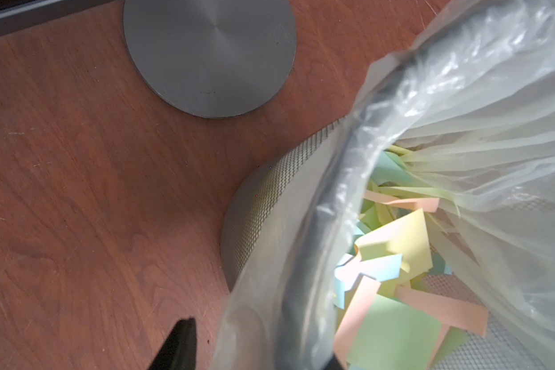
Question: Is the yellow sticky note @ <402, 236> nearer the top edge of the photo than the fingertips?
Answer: yes

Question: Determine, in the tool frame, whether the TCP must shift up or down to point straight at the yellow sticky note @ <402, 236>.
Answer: down

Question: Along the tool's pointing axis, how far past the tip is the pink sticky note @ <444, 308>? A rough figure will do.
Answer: 78 millimeters

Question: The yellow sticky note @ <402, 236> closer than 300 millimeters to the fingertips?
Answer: yes

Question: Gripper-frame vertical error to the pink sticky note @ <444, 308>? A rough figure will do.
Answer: 98 millimeters down

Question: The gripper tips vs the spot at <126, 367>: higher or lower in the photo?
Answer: higher

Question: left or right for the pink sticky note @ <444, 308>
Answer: right

